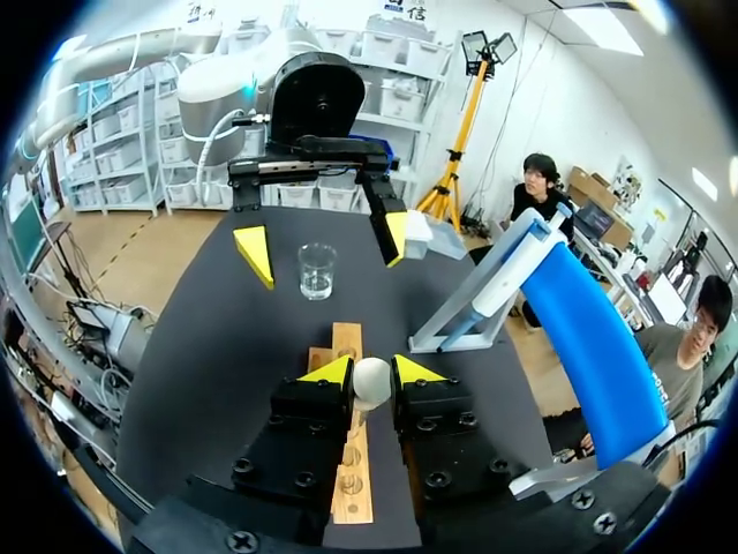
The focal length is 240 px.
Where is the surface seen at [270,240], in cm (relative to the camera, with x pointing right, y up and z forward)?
(-24.3, 7.0, 53.5)

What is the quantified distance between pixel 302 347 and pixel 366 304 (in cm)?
14.6

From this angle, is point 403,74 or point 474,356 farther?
point 403,74

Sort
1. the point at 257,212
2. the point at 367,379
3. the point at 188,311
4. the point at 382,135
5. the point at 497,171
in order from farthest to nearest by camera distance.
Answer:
the point at 497,171 > the point at 382,135 > the point at 188,311 > the point at 257,212 > the point at 367,379

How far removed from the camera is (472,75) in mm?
1390

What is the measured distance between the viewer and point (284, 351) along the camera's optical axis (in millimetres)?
342

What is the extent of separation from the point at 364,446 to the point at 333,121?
29.2cm

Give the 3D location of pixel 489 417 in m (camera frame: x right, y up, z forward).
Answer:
(0.184, -0.233, 0.303)

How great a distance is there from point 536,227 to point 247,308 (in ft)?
1.430

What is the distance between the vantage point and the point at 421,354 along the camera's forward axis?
1.254ft

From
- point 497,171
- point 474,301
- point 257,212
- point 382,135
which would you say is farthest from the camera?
point 497,171

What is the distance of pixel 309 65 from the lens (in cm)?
11.1

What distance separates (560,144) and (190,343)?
11.330 ft

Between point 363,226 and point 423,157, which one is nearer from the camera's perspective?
point 363,226

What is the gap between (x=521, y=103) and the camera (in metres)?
1.717

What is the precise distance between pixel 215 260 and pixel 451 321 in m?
0.512

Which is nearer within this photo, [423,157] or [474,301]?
[474,301]

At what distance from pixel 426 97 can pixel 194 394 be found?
2.264 m

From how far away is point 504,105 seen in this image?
1.741 meters

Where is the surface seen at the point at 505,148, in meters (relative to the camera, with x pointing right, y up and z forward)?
(1.399, 1.294, 2.074)

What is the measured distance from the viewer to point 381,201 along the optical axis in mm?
183

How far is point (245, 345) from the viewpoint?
331mm

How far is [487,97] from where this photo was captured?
1705 mm
